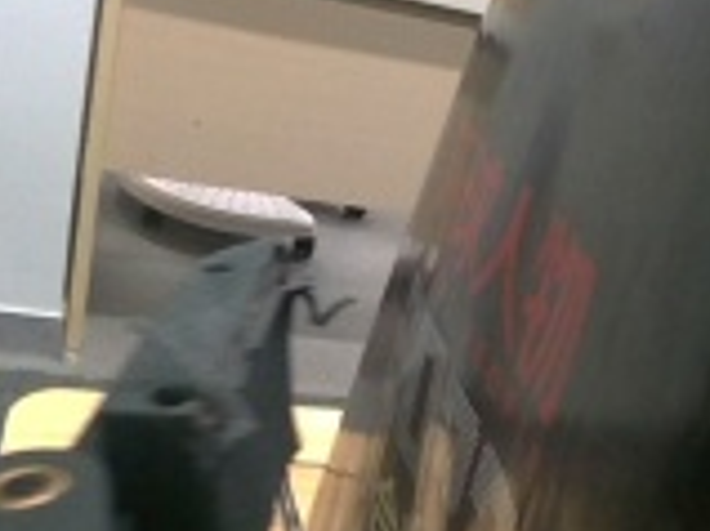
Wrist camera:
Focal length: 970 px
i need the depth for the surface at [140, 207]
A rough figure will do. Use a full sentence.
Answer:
The surface at [140, 207] appears at a camera distance of 2.2 metres.
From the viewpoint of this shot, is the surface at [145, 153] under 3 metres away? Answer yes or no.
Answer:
Yes
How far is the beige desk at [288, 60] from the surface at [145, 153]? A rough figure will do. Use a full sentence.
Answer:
The beige desk at [288, 60] and the surface at [145, 153] sit about 0.3 metres from each other.
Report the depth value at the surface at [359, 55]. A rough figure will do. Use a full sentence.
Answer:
The scene depth at the surface at [359, 55] is 1.5 metres.
